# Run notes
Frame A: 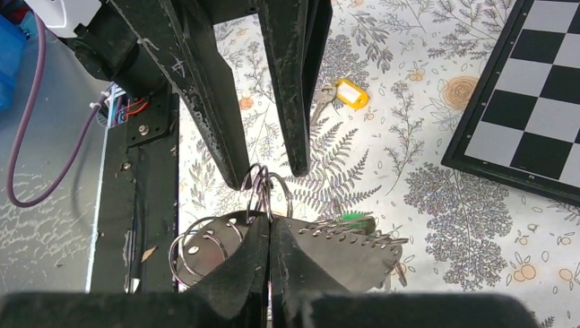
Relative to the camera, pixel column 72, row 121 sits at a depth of 61.1 cm.
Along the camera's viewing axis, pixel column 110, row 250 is 46.2 cm out.
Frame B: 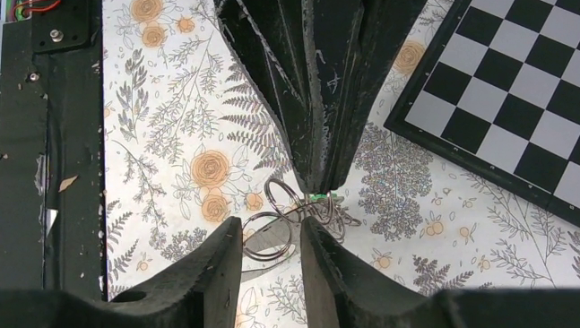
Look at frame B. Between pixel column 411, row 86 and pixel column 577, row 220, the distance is 18.5 cm.
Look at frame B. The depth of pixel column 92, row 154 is 40.5 cm.
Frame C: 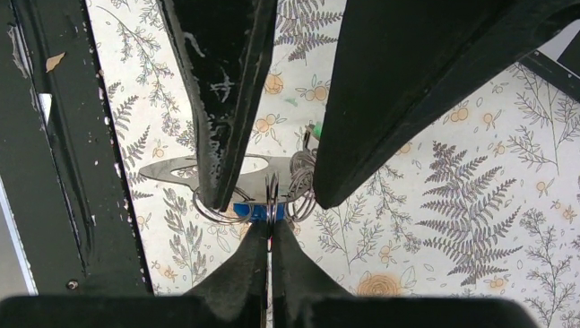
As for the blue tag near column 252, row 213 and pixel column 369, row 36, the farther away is the blue tag near column 252, row 213.
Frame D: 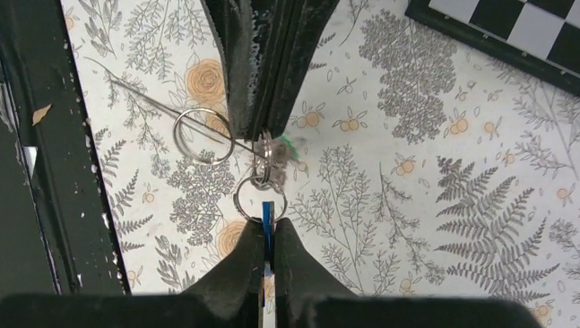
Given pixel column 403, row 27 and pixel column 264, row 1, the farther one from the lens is pixel column 403, row 27.
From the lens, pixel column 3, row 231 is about 33.7 cm away.
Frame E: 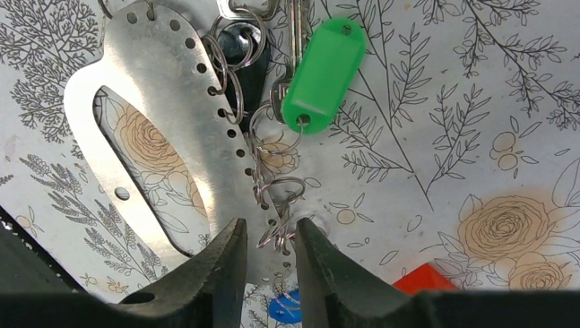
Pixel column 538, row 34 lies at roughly 15.0 cm from the camera.
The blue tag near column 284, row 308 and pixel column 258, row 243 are 5.4 cm apart.
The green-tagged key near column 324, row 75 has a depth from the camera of 15.5 cm.
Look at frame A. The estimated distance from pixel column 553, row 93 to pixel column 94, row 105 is 59.0 cm.
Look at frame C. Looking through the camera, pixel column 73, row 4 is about 33.7 cm away.
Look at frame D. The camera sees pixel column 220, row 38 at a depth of 13.1 cm.
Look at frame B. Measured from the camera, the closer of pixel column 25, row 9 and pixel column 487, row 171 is pixel column 487, row 171.
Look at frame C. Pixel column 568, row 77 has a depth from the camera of 34.0 cm.
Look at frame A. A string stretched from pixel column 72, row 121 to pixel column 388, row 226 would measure 52.4 cm.
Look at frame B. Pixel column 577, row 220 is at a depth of 34.3 cm.
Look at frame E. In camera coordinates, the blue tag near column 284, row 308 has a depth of 22.6 cm.
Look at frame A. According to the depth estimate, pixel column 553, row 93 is 34.2 cm from the camera.
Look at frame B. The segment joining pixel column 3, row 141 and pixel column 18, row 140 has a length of 1.8 cm.
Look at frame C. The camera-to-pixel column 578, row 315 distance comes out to 41.3 cm.
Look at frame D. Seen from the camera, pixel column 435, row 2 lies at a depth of 33.0 cm.
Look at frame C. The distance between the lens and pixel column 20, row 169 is 36.5 cm.
